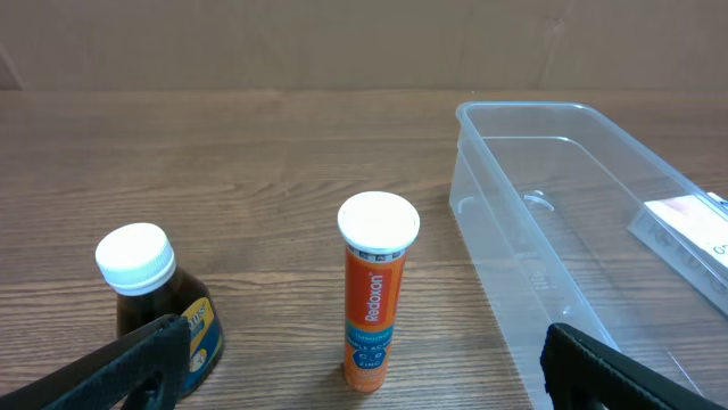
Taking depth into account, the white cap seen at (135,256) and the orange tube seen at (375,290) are 10.9 cm apart.
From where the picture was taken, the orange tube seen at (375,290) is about 15.5 cm away.
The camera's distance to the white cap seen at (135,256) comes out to 16.5 cm.
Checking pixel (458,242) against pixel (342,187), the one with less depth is pixel (458,242).
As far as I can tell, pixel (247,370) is 23.6 cm from the camera.
